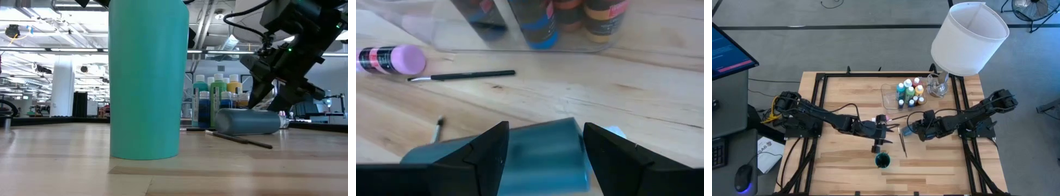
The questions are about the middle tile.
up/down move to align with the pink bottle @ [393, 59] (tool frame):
2.9 centimetres up
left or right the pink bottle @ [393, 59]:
left
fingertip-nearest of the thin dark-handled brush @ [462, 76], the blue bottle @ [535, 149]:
the blue bottle
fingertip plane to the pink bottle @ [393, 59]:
9.9 centimetres
